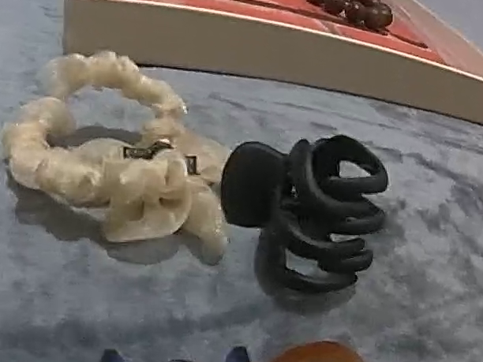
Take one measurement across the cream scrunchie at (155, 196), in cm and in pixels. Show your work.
Real span: about 7.5 cm
Opposite edges: (39, 98), (222, 215)
Span in the image = sqrt((222 - 39)^2 + (215 - 98)^2) = 217 px
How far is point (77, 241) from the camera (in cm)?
15.3
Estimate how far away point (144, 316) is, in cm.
13.9
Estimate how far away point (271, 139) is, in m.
0.210
